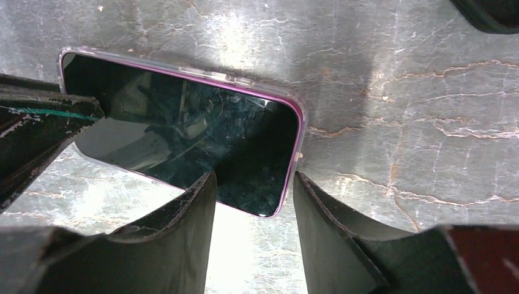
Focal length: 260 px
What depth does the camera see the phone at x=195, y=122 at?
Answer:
15.0 cm
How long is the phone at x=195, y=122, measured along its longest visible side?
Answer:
15.2 cm
